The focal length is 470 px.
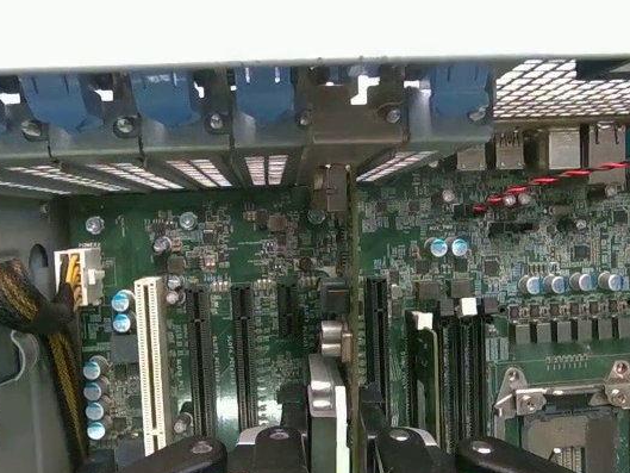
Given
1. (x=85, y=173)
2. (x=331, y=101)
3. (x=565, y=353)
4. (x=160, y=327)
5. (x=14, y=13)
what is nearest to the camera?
(x=14, y=13)

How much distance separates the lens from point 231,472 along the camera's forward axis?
0.10 metres

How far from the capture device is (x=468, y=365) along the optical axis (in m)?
0.22

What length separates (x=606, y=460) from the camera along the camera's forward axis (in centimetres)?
23.2

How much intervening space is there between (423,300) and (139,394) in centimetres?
13.9

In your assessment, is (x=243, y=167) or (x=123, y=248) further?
(x=123, y=248)

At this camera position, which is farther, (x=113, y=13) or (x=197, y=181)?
(x=197, y=181)

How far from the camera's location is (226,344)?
0.21m

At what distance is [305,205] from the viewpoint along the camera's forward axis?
21.7 centimetres

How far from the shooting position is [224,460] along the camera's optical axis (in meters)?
0.10

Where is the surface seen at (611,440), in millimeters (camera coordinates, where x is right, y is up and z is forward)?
(147, -101, 232)

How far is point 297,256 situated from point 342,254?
2.1cm

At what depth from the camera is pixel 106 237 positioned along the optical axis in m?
0.21

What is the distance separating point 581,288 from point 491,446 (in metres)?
0.15

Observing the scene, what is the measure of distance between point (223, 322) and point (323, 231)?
0.204 feet

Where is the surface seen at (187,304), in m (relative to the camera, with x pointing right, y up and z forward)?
(-0.056, -0.030, 0.204)

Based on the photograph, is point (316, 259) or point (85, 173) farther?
point (316, 259)

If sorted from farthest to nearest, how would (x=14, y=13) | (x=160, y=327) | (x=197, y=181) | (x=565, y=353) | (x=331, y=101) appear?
(x=565, y=353) > (x=160, y=327) > (x=197, y=181) > (x=331, y=101) > (x=14, y=13)

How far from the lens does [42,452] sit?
0.18 meters

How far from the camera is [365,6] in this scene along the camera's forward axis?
0.220 ft

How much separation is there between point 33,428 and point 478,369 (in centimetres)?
19.3

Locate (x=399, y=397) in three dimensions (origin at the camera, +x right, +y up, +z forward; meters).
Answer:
(0.040, -0.076, 0.222)

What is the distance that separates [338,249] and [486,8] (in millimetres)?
155
